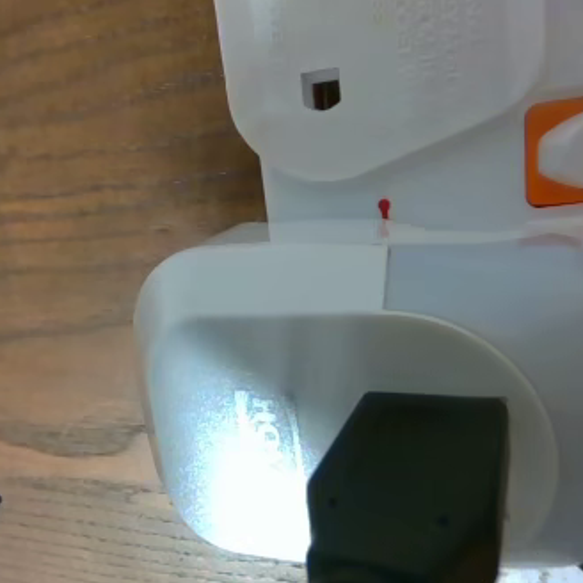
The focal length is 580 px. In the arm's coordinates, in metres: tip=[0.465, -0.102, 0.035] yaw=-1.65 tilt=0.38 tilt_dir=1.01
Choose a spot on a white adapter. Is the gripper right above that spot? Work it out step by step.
White adapter: at (457, 98)
Spot straight below the gripper: (247, 496)
Error right in the picture ≈ 0.026 m
Error up in the picture ≈ 0.062 m
Picture right, in the arm's axes = (cos(yaw), sin(yaw)) = (cos(-1.65), sin(-1.65)) = (-0.079, -0.997)
Picture up, in the arm's axes = (-sin(yaw), cos(yaw)) = (0.997, -0.079)
Move = error right × picture right + error up × picture up = 0.026 × (-0.079, -0.997) + 0.062 × (0.997, -0.079) = (0.060, -0.031) m
Target = tip + move = (0.465, -0.102) + (0.060, -0.031) = (0.525, -0.133) m
Length of the move = √(0.060² + (-0.031)²) = 0.068 m
Lined up (within 0.02 m)? 0.068 ≥ 0.02, so no
